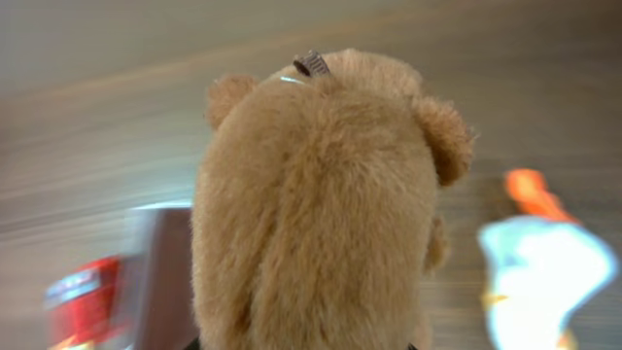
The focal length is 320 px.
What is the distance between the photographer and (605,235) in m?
0.301

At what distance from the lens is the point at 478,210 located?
0.338m

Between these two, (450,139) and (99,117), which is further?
(99,117)

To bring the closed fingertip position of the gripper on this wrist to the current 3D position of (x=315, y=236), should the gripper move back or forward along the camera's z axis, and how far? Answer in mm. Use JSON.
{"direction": "back", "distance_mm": 27}

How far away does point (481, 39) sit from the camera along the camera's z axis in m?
0.393

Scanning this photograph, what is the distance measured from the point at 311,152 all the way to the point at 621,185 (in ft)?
1.278

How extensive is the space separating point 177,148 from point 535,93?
47.3 cm

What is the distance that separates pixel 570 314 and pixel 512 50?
29.4 cm

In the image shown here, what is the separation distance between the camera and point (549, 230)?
0.265 m

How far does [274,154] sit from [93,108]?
607 mm

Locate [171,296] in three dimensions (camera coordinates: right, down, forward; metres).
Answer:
(-0.142, 0.127, 0.325)

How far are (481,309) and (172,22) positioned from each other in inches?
20.63

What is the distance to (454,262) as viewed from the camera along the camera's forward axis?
1.079 feet

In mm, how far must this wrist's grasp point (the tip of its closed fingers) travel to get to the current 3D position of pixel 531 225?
283

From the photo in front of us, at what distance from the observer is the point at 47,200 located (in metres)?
0.511

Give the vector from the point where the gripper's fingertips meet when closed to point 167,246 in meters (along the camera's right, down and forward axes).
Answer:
(-0.148, 0.042, 0.236)

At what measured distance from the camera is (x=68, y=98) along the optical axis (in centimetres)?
57.3

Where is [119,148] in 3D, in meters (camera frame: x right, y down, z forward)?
(-0.303, -0.041, 0.503)

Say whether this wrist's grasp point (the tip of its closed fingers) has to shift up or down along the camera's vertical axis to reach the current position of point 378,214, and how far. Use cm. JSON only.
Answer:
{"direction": "up", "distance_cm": 2.6}

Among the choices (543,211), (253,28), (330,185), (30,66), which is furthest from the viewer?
(30,66)

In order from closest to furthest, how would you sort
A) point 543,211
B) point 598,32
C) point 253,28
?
1. point 543,211
2. point 598,32
3. point 253,28

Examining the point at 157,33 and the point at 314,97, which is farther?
the point at 157,33

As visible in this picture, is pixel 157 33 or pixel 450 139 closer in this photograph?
pixel 450 139

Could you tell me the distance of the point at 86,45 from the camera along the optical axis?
0.482 metres

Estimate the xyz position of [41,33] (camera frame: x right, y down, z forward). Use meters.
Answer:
(-0.391, -0.206, 0.458)

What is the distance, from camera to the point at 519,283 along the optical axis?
0.814ft

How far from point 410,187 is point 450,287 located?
0.297 metres
